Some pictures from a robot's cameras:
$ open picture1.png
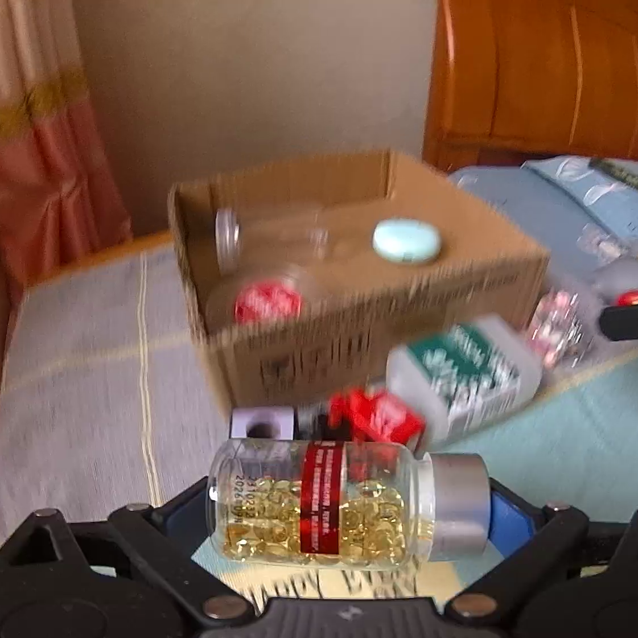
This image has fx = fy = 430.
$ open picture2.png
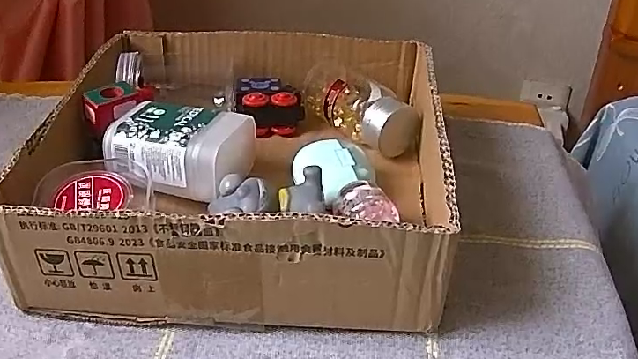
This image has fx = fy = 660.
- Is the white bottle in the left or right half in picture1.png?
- right
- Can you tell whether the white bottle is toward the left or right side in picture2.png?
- left
